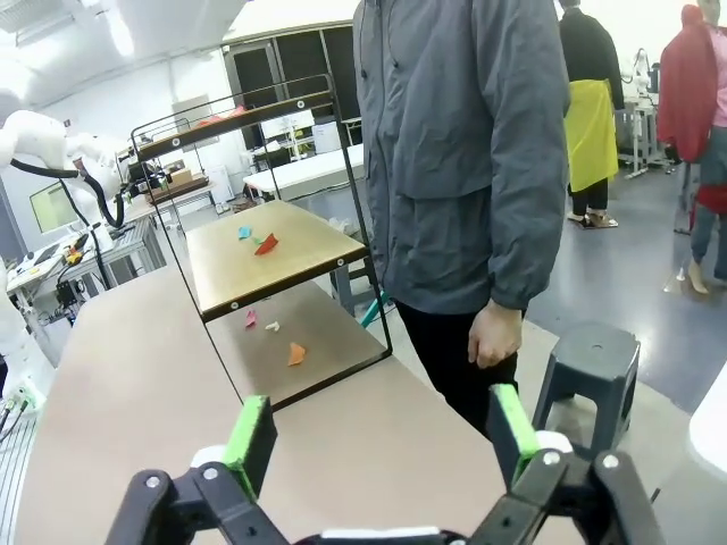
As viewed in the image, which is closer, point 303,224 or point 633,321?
point 303,224

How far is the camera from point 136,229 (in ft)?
7.421

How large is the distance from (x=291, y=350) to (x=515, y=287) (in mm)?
333

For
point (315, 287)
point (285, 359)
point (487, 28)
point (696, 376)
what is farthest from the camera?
point (696, 376)

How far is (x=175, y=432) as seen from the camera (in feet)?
1.593

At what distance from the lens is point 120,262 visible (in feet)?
7.412

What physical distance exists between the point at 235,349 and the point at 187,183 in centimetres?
209.6

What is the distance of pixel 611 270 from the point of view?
2.075 m

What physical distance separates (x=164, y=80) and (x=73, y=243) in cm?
392.6

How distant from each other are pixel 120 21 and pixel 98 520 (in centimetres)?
463.9

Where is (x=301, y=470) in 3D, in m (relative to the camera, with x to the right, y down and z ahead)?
(-0.067, 0.199, 0.401)

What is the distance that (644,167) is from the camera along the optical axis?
11.922 feet

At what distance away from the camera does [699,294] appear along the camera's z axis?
1.619 metres

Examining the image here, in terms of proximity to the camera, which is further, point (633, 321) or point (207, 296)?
point (633, 321)

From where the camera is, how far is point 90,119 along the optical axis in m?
4.557

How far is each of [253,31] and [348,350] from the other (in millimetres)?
6119

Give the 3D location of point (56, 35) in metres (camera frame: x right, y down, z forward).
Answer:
(-3.081, -2.479, 2.667)

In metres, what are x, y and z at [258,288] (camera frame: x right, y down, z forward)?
(-0.116, 0.006, 0.436)

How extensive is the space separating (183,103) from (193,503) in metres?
6.292

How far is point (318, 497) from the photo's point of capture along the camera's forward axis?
0.366 meters

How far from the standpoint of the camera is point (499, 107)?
45.2 centimetres

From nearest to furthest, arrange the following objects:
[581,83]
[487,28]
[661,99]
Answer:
[487,28] < [661,99] < [581,83]

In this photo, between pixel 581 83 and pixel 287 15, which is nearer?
pixel 581 83
